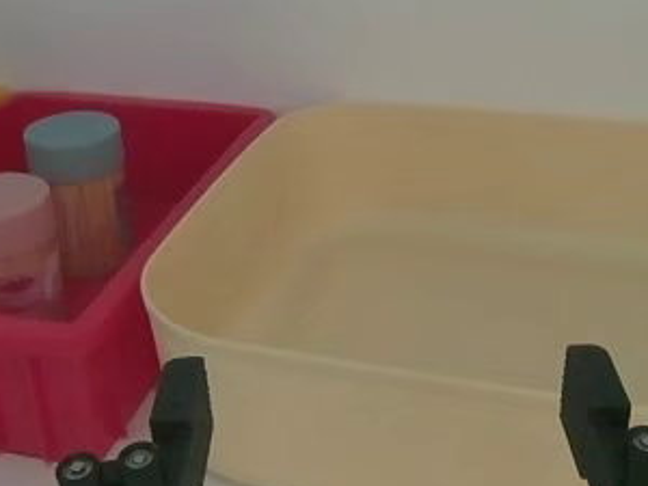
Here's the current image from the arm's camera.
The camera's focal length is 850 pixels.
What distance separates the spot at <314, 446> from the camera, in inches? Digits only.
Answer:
12.0
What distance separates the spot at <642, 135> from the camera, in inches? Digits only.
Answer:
18.2
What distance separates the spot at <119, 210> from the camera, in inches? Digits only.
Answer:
18.2
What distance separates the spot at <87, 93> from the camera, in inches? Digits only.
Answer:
21.7
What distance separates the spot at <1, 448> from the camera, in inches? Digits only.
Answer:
14.0
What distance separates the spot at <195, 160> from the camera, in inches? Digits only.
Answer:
20.6
